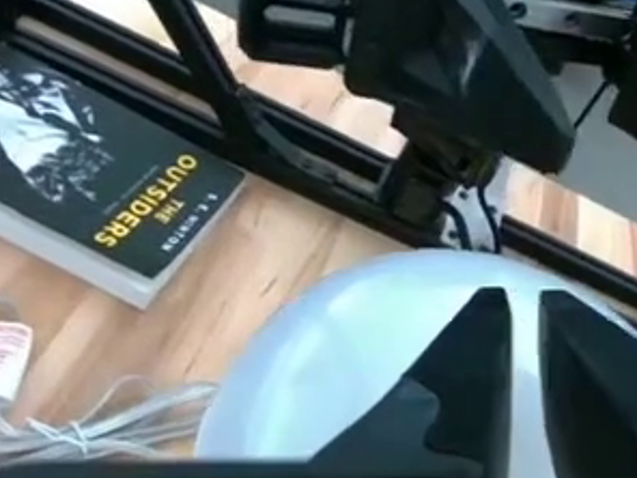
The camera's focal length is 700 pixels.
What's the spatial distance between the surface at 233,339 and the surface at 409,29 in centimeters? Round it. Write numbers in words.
Thirty-one centimetres.
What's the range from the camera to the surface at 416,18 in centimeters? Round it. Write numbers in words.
Nineteen centimetres.
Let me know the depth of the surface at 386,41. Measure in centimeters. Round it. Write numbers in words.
Twenty centimetres.
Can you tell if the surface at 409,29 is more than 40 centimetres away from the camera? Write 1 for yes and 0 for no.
0
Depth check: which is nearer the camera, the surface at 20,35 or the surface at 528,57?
The surface at 528,57.
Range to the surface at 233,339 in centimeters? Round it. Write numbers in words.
Forty-seven centimetres.
